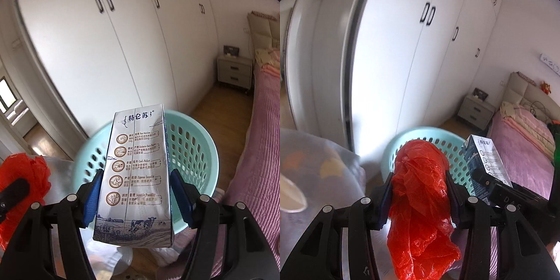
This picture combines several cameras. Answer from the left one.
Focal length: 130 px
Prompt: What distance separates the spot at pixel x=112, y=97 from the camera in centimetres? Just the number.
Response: 59.4

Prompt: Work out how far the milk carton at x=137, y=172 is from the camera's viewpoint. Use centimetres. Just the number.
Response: 10.1

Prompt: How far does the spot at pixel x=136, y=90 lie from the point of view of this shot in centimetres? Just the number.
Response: 69.4

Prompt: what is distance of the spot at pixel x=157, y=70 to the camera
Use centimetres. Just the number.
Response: 74.1

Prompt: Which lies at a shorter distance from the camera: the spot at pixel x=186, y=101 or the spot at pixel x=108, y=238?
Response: spot at pixel x=108, y=238

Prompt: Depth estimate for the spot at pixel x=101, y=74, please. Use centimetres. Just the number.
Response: 50.8

